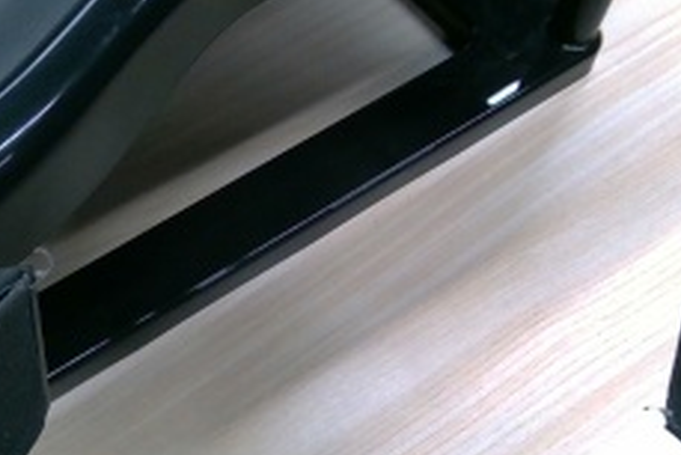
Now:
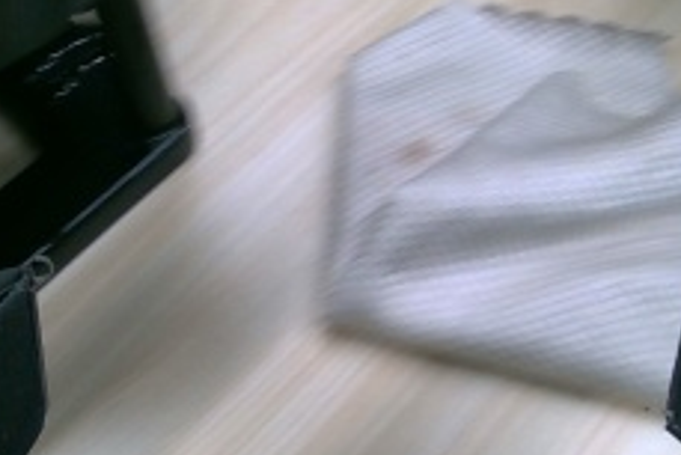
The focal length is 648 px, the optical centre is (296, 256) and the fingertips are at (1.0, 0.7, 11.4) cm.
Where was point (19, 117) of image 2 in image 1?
[436, 17]
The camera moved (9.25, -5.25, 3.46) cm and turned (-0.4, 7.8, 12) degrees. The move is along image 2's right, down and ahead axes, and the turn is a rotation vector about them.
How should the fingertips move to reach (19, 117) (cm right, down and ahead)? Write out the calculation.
Match in image 1: (436, 17)
Lens distortion: small
Corrected for the turn = (436, 17) rotated by (0.4, -7.8, -12) degrees = (294, 1)
Disparity in x = 294 - 19 = 275 px
Pixels from centre = 294 - 296 = -2 px
Depth = (focal length * move right - pixels from centre * move ahead) / disparity = (648 * 9.25 - (-2) * 3.46) / 275 = (5994 - (-6.92)) / 275 = 6000.92 / 275 = 21.8 cm
Right of the camera = (x - centre x) * depth / focal length = (19 - 296) * 21.8 / 648 = -9.3 cm
Down from the camera = (y - centre y) * depth / focal length = (117 - 256) * 21.8 / 648 = -4.7 cm
Offset = (right, down, depth) - fingertips = (-9.3, -4.7, 21.8) - (1.0, 0.7, 11.4) = (-10.3, -5.4, 10.4) cm
Would the fingertips close on that exact spot? no
